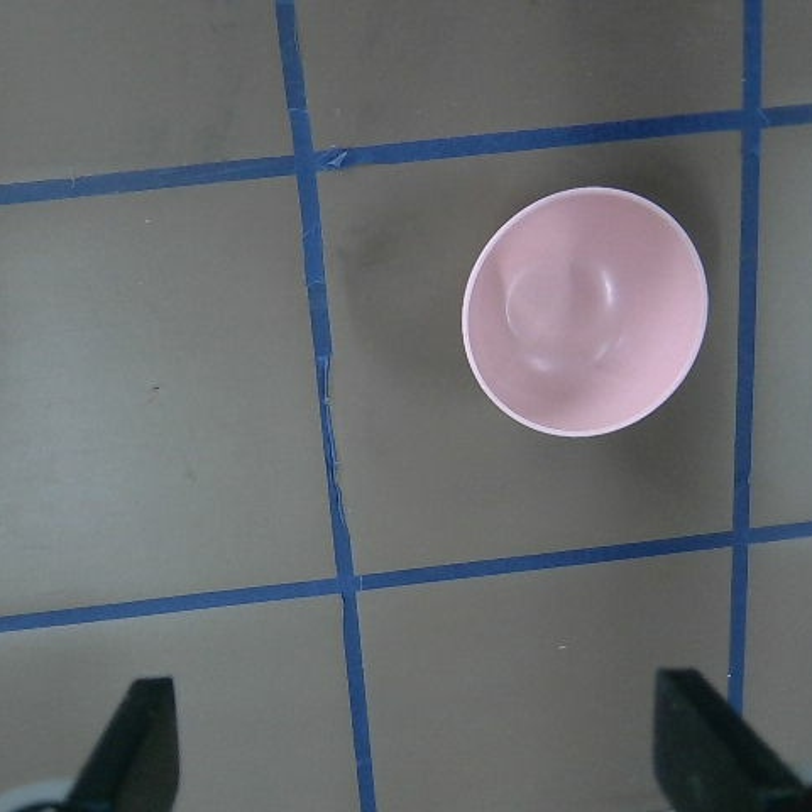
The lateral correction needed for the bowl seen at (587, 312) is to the right.
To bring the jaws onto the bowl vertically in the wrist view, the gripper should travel 3 inches up.
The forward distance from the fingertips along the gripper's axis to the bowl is 11 inches.
